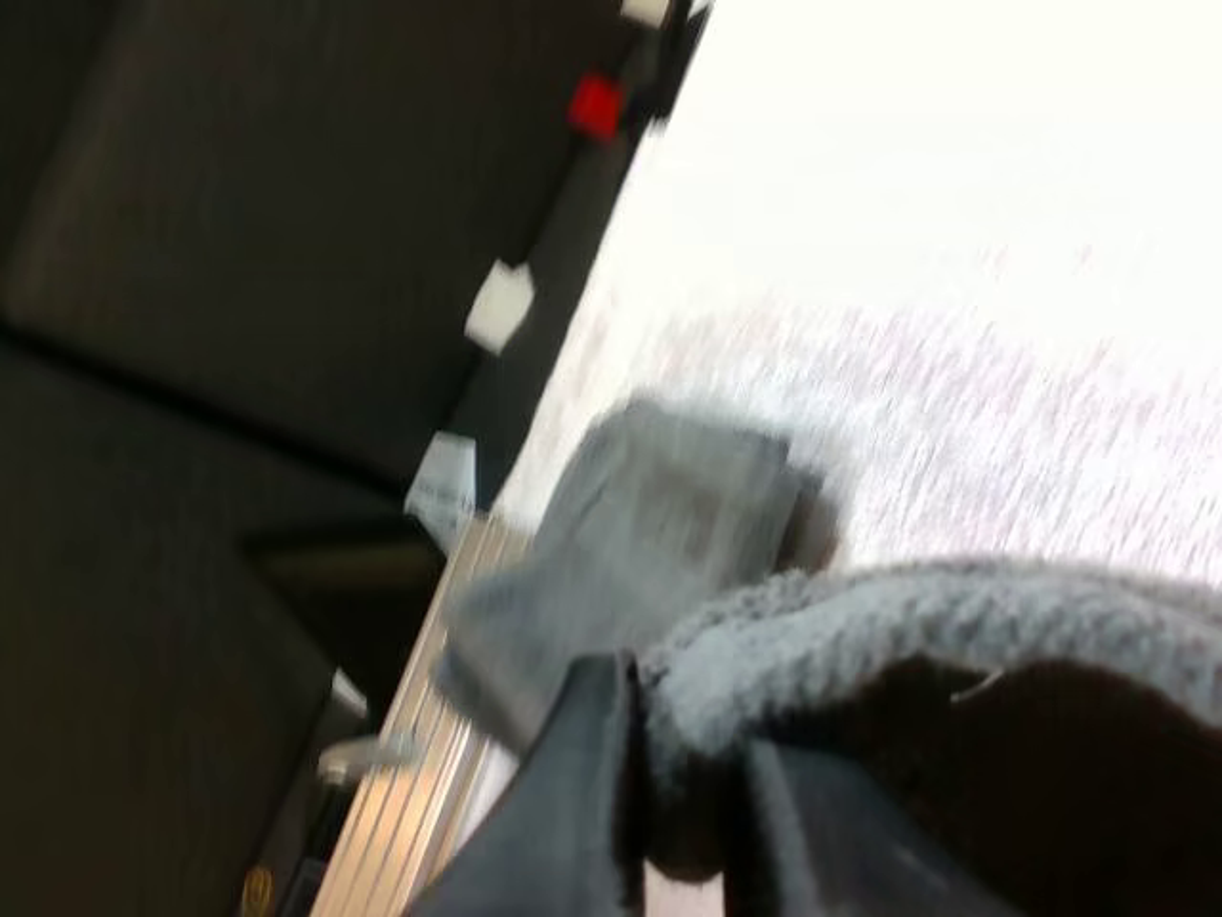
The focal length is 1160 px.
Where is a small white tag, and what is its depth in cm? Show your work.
Position in the image: (506, 295)
Opposite edges: (481, 345), (520, 266)
Size in pixels = sqrt((520 - 481)^2 + (345 - 266)^2) = 88 px
Actual size ≈ 8.8 cm
Depth = focal length * actual size / size in pixels = 1160 * 8.8 / 88 = 116.0 cm
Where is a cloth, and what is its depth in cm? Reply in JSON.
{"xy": [669, 514], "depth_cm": 43.7}
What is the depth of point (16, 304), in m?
0.970
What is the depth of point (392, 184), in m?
1.077
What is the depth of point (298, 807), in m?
1.136
